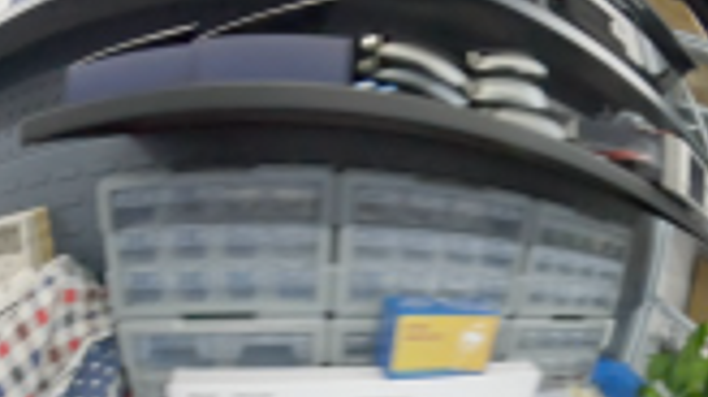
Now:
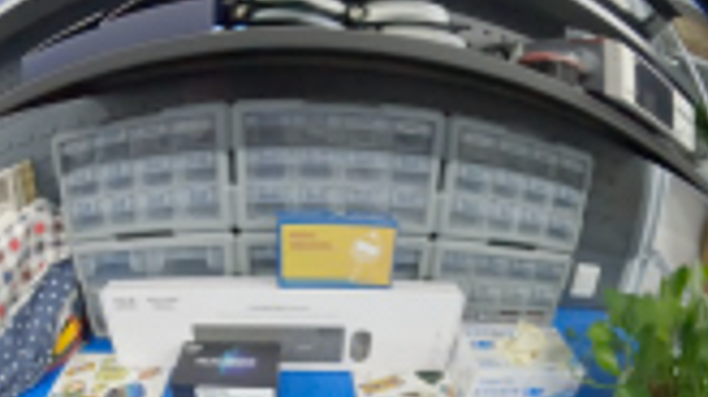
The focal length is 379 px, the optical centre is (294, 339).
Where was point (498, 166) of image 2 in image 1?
[565, 247]
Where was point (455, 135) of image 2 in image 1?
[539, 221]
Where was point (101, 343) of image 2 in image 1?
out of view
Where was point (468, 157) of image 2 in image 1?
[545, 241]
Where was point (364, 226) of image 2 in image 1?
[472, 316]
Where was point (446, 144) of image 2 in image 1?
[531, 229]
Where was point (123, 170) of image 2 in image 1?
[197, 236]
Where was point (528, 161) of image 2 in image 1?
[587, 241]
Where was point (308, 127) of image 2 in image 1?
[418, 207]
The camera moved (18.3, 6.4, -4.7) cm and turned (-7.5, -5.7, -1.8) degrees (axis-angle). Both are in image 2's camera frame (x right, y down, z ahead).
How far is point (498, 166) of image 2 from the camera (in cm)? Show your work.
In image 1: (565, 247)
Lens distortion: too large to triangulate
Depth ~ 45.2 cm
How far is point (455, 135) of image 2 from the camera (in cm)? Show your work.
In image 1: (539, 221)
Lens distortion: too large to triangulate
Depth ~ 43.2 cm
